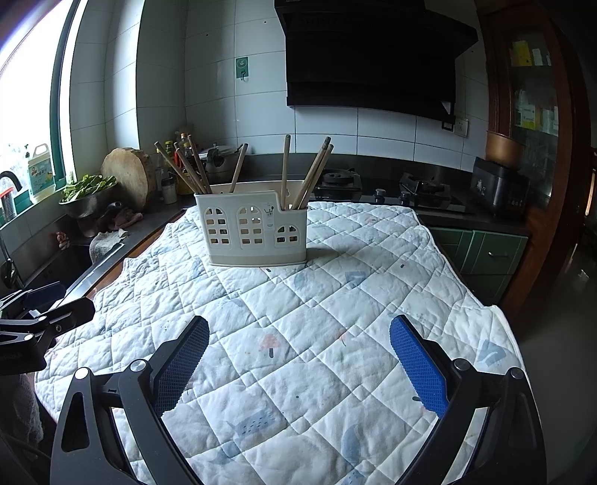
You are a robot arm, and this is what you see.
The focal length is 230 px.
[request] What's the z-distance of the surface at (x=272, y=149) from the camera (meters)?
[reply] 1.173 m
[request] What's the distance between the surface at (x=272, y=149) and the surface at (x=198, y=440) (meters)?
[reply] 1.272 m
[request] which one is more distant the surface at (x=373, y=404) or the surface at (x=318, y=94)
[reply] the surface at (x=318, y=94)
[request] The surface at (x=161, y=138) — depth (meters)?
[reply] 0.916 m
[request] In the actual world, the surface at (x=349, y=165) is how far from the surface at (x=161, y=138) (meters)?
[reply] 1.003 m
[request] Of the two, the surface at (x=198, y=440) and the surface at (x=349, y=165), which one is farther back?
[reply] the surface at (x=349, y=165)
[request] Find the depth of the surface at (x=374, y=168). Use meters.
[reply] 1.135 m
